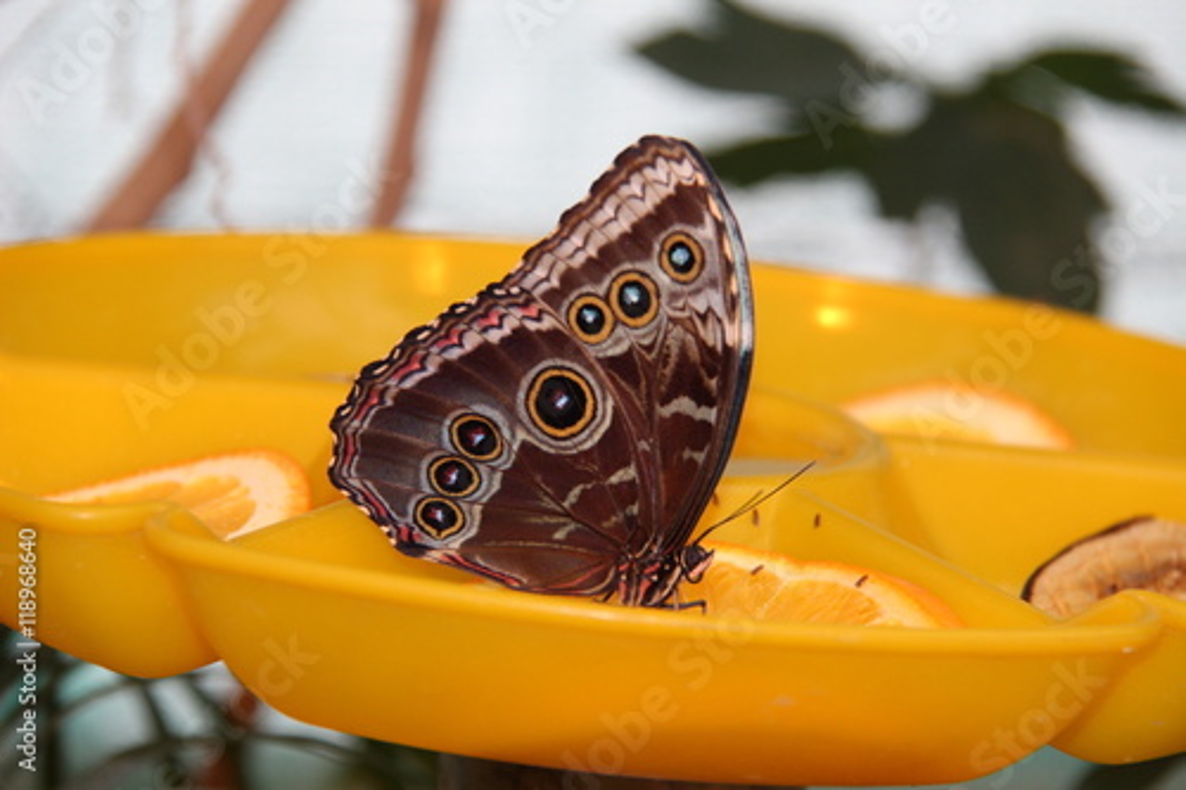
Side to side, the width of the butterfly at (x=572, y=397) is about 3 in.
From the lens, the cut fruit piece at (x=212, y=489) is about 20 in away.
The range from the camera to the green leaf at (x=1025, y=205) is 36 in.
